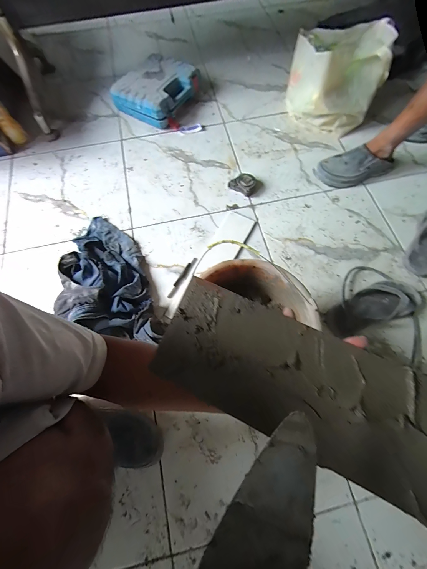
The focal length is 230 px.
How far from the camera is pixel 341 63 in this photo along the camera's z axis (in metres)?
0.735

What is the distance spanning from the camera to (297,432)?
0.192 meters

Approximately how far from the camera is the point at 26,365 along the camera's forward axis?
0.208 meters

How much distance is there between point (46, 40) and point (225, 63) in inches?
38.52

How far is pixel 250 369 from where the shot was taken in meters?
0.272

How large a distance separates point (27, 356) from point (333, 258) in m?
0.742

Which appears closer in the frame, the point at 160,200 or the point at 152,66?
the point at 160,200

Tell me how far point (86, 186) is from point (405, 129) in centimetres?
101.7

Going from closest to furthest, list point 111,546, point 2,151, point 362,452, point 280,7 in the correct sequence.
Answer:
1. point 362,452
2. point 111,546
3. point 2,151
4. point 280,7

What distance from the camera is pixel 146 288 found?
2.121 ft

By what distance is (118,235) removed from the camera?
730 mm

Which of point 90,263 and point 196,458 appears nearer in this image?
point 196,458

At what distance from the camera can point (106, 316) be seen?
0.567 metres

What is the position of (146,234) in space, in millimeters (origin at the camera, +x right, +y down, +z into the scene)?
(-216, -163, 742)

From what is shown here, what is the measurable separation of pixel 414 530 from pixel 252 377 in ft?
1.938

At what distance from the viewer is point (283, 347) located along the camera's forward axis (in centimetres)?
27.4

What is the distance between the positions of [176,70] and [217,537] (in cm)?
127.3

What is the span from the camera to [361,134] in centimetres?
87.5

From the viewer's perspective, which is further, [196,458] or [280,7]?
[280,7]

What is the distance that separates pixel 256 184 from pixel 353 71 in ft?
1.534

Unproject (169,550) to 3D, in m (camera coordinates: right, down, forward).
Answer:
(-0.091, 0.551, 0.477)

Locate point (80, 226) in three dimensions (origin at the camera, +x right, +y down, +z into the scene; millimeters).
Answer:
(-434, -189, 752)

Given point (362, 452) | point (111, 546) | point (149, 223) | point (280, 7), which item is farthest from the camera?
point (280, 7)
